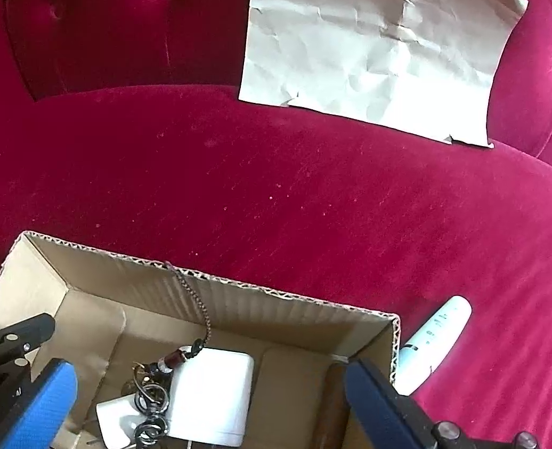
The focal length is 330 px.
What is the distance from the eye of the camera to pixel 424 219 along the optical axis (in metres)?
0.26

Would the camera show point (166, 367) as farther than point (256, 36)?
No

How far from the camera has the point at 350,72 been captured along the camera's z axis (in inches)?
13.50

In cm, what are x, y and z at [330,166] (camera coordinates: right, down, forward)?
(5.0, -5.3, 29.1)

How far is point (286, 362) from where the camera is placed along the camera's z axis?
0.18m

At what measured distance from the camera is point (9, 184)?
268mm

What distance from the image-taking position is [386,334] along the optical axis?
0.468ft

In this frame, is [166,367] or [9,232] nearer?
[166,367]

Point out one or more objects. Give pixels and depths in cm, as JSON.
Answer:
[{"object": "sofa seat", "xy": [273, 195], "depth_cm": 26.6}]

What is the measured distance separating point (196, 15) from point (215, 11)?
0.081 feet

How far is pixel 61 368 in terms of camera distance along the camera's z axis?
81 millimetres

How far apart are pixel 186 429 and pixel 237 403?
3.0 cm

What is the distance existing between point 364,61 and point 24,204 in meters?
0.39

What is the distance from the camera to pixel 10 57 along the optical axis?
35.6 cm

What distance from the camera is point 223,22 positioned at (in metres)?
0.34

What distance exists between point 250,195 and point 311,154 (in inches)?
3.02

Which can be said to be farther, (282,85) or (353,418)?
(282,85)

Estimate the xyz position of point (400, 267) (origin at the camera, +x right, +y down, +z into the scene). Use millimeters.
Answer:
(95, 30, 233)
